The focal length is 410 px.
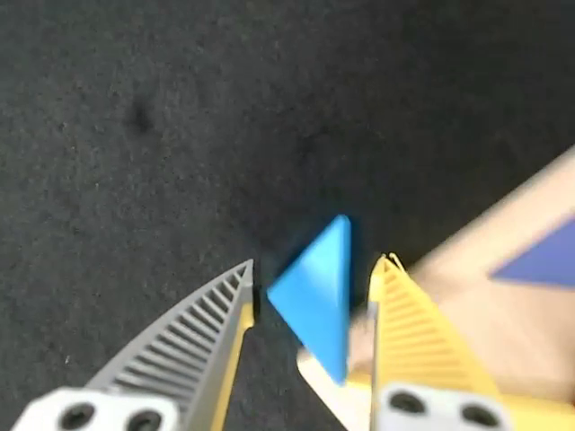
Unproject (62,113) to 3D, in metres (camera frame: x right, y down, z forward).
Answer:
(-0.064, -0.029, 0.123)

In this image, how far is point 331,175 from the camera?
117 millimetres

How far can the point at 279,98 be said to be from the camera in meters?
0.11

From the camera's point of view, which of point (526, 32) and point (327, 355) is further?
point (327, 355)

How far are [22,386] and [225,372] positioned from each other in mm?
93

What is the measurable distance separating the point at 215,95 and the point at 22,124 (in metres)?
0.06

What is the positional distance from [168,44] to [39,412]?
93mm

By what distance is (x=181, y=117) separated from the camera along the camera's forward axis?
119 millimetres

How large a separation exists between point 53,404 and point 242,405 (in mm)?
74

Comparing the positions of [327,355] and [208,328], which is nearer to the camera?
[208,328]

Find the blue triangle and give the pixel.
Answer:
(314,301)

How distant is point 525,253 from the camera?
0.11 metres

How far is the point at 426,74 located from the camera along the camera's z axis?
10.9 centimetres

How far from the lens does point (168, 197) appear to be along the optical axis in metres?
0.12

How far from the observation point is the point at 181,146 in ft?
0.40

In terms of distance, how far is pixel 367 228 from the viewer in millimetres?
119

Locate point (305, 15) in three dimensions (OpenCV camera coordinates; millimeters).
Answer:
(7, -50, 106)
